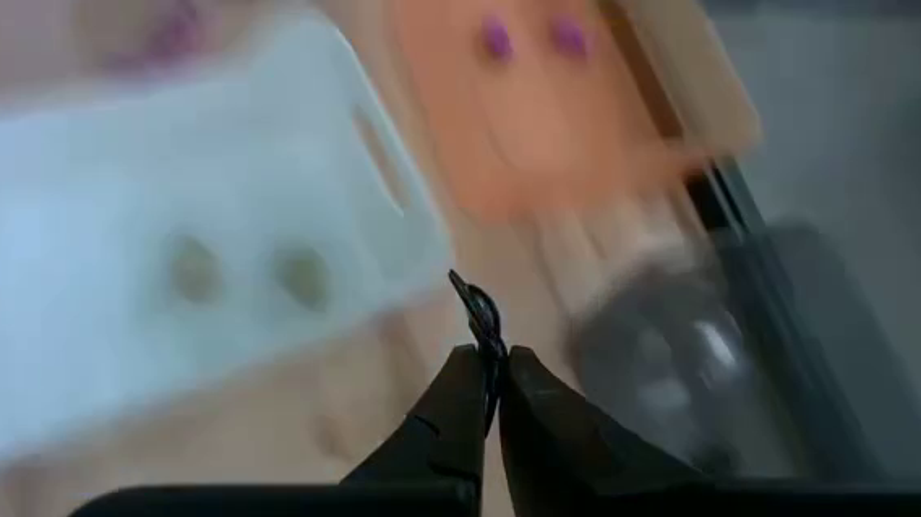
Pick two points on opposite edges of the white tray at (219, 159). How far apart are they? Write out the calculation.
True size ≈ 13.2 cm
Opposite edges: (97, 99), (202, 386)
Size in pixels = √((202 − 97)² + (386 − 99)²) = 306 px
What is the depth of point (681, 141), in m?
0.371
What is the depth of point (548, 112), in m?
0.359
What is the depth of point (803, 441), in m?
0.320
